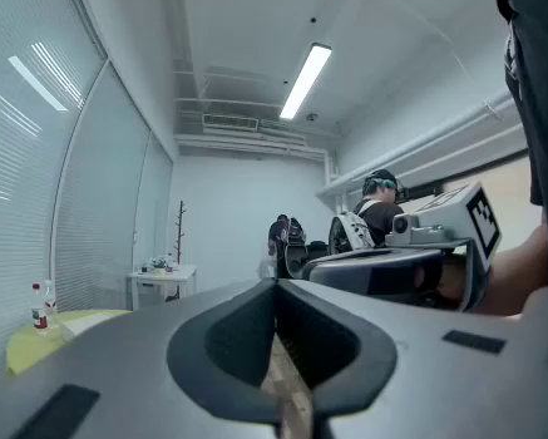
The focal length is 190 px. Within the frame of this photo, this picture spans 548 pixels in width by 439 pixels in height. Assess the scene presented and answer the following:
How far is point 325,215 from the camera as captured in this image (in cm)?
398.3

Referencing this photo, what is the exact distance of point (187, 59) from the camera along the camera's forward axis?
1.998 metres

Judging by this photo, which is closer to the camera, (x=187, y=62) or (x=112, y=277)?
(x=112, y=277)

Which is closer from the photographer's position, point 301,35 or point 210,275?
point 301,35

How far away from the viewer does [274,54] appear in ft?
6.365

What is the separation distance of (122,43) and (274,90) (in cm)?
231.7

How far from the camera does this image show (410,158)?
1.962 m

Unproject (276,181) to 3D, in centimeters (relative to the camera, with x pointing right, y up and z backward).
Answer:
(5.1, 76.7, -374.0)

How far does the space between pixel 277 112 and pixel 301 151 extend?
2.903 feet

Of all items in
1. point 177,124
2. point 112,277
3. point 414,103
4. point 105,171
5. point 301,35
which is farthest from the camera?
point 177,124

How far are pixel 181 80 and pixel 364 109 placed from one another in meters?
3.177

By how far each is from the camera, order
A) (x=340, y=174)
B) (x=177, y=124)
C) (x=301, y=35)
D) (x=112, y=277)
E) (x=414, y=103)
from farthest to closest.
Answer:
(x=340, y=174)
(x=177, y=124)
(x=414, y=103)
(x=301, y=35)
(x=112, y=277)

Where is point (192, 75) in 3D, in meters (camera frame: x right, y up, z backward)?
(-1.278, 2.168, -2.254)

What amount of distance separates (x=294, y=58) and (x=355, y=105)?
4.818ft

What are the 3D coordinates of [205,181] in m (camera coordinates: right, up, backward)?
(-1.298, 0.695, -3.368)

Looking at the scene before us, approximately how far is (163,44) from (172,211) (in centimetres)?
262.6

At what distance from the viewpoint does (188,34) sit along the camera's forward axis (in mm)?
1460

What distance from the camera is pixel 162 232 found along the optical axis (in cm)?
278.9

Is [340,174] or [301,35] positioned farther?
[340,174]

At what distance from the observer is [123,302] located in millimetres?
1585

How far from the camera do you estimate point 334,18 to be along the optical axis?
1.329 metres

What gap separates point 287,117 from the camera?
2477 mm

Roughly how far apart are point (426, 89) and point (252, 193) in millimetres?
3262
